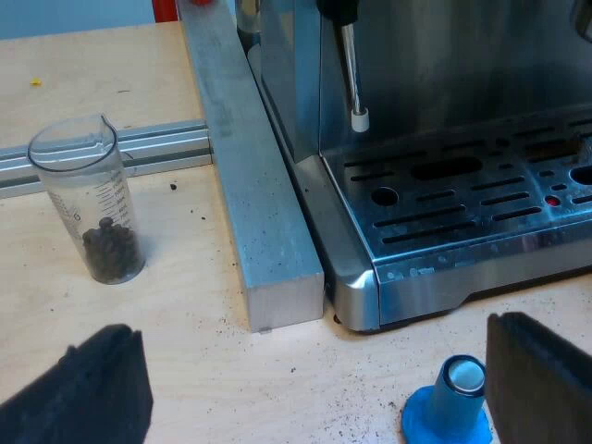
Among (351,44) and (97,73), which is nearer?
(351,44)

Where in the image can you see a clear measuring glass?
[89, 198]

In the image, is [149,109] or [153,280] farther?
[149,109]

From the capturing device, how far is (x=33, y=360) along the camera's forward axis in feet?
1.197

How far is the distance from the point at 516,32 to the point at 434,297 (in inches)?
7.74

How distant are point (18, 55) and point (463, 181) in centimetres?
50.3

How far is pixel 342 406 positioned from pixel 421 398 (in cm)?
4.8

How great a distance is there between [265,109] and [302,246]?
16.4 centimetres

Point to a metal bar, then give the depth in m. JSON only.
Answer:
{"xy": [250, 176], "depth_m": 0.413}

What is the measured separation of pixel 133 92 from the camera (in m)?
0.572

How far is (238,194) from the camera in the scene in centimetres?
39.9

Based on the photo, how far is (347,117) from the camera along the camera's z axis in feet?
1.330

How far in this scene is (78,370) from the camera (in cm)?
8.8

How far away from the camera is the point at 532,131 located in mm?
441

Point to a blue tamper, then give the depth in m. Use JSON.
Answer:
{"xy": [451, 402], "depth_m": 0.285}

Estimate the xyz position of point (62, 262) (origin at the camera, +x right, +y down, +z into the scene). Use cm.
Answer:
(-17.9, 2.0, 42.0)

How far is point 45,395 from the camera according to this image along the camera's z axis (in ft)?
0.264

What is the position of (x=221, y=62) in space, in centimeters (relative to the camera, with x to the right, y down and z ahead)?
(-7.6, -16.1, 52.1)

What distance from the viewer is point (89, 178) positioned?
1.086 feet
